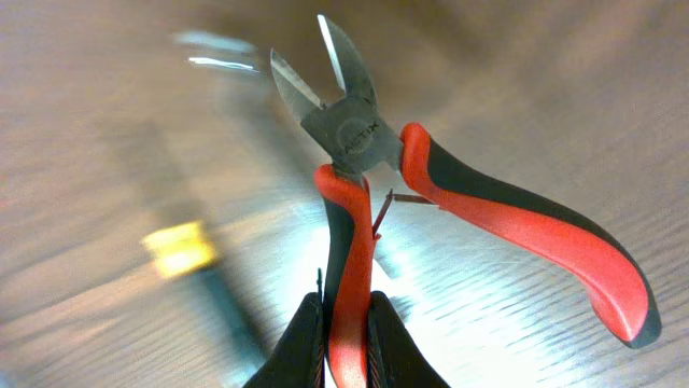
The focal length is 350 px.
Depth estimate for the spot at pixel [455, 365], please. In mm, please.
187 millimetres

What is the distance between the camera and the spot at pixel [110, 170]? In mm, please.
172 millimetres

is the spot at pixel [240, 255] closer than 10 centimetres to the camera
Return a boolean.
false

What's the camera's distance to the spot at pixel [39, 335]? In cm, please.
20.8 centimetres

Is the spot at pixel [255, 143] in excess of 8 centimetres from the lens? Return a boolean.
true

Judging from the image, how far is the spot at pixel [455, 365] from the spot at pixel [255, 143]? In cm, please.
15.6 centimetres

